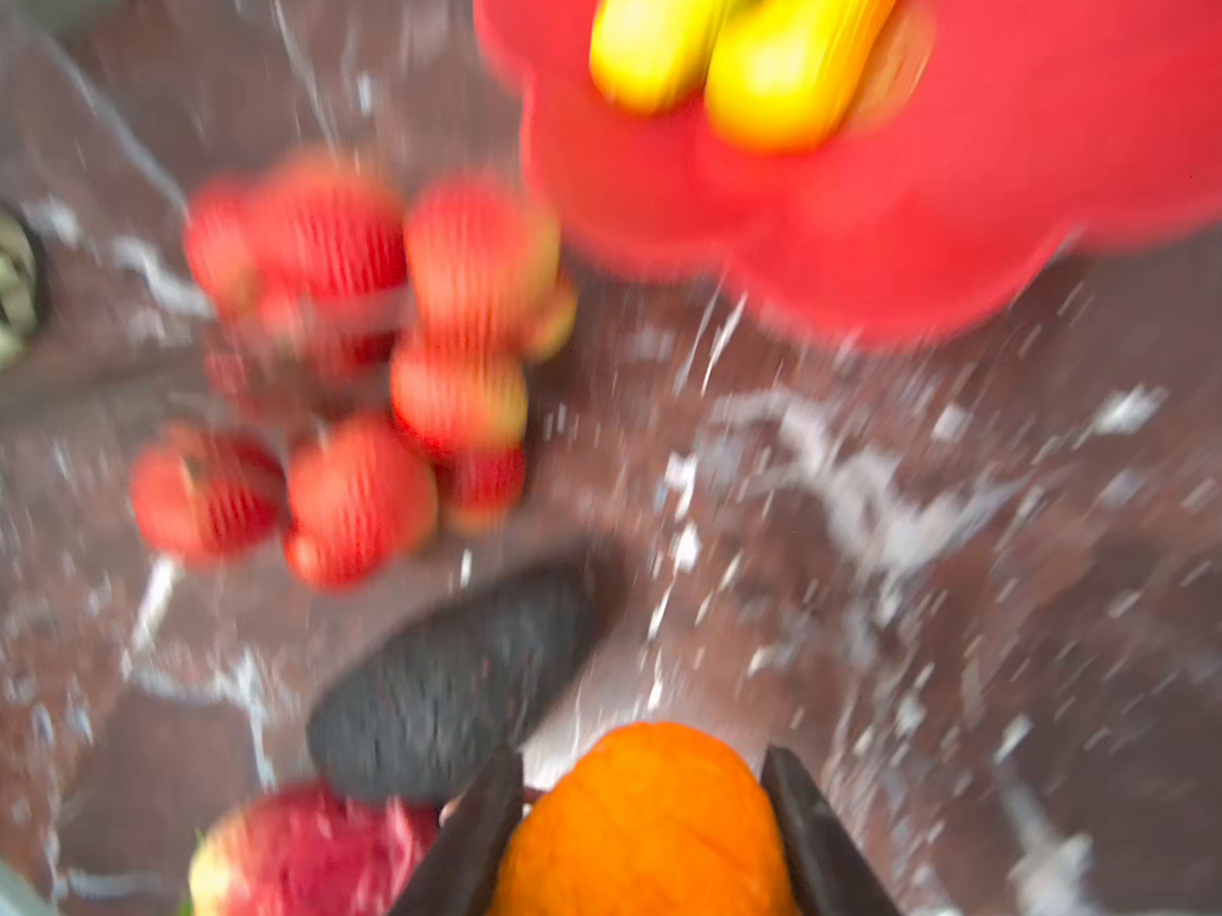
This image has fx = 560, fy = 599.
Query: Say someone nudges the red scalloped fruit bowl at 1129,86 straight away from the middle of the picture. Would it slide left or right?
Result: Right
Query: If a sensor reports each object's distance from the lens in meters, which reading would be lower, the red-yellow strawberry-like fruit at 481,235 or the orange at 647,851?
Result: The orange
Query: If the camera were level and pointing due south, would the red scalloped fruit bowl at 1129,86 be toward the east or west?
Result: West
